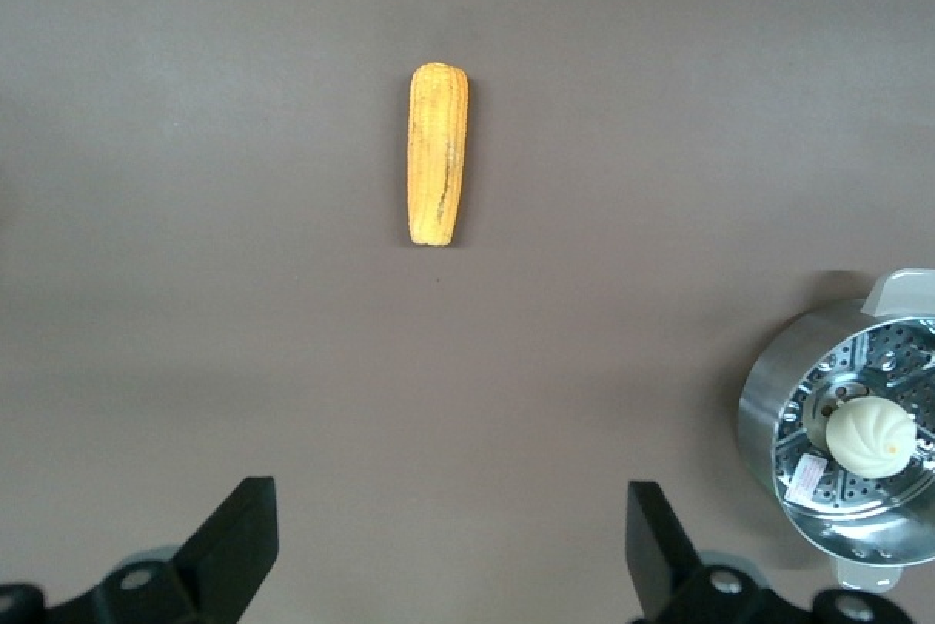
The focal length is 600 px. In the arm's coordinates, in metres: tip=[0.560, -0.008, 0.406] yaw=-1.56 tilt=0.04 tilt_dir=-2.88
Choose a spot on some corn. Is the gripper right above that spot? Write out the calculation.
Corn: pixel (439, 87)
Where the gripper would land: (477, 275)
Offset right in the picture: about -0.029 m
Offset up in the picture: about 0.166 m
Picture right, in the arm's axes = (cos(yaw), sin(yaw)) = (cos(-1.56), sin(-1.56)) = (0.011, -1.000)
Picture up, in the arm's axes = (-sin(yaw), cos(yaw)) = (1.000, 0.011)
Move = offset right * picture right + offset up * picture up = -0.029 * (0.011, -1.000) + 0.166 * (1.000, 0.011) = (0.166, 0.031) m
Goal = tip + move = (0.560, -0.008) + (0.166, 0.031) = (0.726, 0.023) m
Distance to move = sqrt(0.166^2 + 0.031^2) = 0.169 m
Lined up (within 0.02 m)? 0.169 >= 0.02, so no
